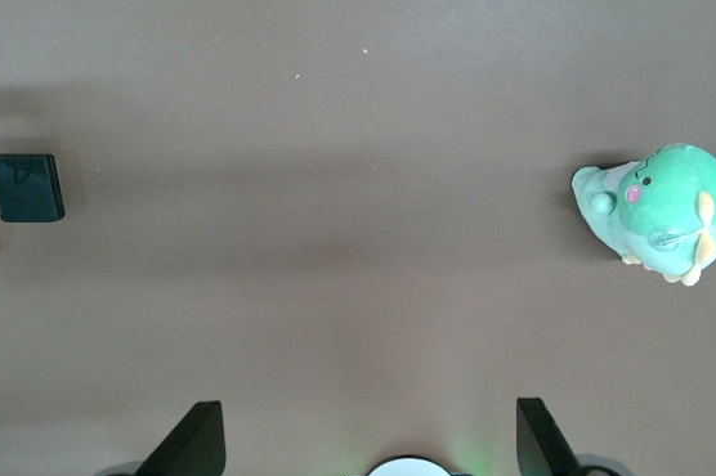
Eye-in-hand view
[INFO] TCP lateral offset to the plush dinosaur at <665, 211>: 9.8 inches to the right
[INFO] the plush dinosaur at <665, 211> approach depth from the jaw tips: 11.3 inches
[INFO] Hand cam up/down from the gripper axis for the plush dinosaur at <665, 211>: up
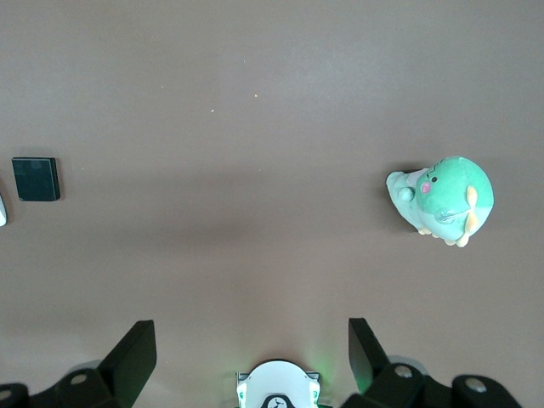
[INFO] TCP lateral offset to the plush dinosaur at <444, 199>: 10.1 inches to the right
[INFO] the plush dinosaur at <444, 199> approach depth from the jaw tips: 11.9 inches
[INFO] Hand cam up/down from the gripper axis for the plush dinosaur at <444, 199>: up
